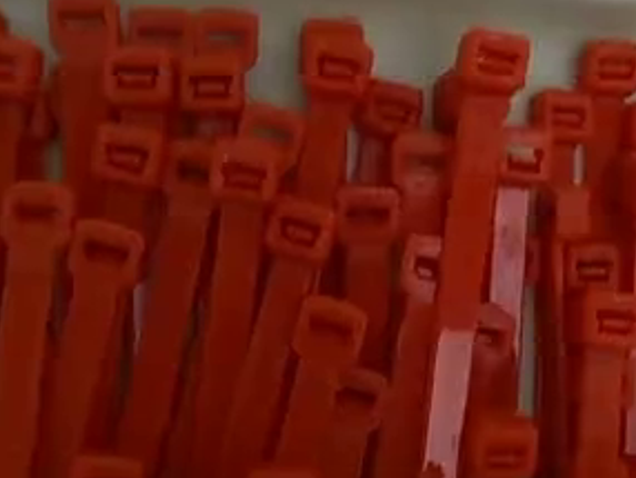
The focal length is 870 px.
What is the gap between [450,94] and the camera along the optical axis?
127 mm

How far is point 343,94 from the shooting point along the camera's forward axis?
0.12 meters

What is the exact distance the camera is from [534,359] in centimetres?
12.6

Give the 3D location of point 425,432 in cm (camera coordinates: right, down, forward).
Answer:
(1.5, 2.7, 12.0)

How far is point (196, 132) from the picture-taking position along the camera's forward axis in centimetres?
12.6

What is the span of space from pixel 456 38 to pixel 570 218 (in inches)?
1.30

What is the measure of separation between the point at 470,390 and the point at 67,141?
0.07 meters

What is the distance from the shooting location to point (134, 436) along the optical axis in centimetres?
12.0

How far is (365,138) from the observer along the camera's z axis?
130 millimetres

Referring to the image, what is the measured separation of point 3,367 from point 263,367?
34 millimetres

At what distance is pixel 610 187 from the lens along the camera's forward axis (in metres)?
0.13

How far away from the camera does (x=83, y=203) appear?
0.401ft

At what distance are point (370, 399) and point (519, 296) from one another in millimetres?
27

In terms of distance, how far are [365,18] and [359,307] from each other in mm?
44

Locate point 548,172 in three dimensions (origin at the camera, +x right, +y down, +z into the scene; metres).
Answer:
(0.033, -0.010, 0.123)

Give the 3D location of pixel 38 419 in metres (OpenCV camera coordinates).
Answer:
(-0.037, 0.024, 0.118)

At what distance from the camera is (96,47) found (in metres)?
0.13
